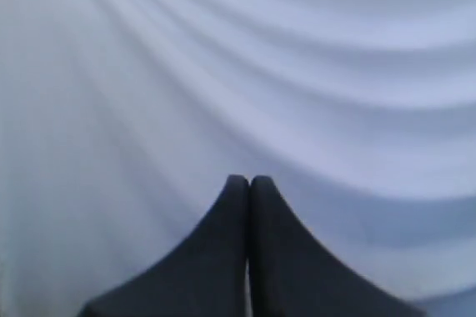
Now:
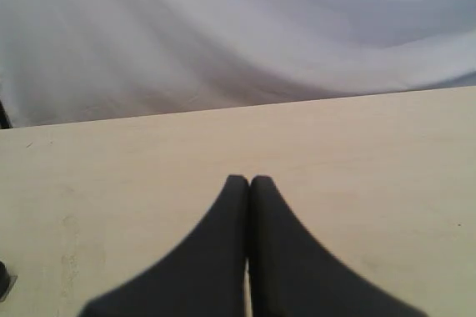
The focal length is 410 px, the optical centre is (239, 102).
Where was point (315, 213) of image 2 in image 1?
out of view
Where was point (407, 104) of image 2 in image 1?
out of view
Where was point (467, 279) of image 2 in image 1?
out of view
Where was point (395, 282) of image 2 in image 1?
out of view
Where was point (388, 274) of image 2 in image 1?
out of view
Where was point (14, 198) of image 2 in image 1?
out of view
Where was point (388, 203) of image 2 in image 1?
out of view
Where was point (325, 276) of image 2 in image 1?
on the gripper
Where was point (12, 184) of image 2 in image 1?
out of view
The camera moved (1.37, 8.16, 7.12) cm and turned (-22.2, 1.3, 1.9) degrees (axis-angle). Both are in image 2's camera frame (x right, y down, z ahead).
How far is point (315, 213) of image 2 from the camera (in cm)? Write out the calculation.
In image 1: out of view, so can't triangulate
Depth ≈ 43.2 cm
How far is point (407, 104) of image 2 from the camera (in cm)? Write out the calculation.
In image 1: out of view, so can't triangulate
Depth ≈ 63.1 cm
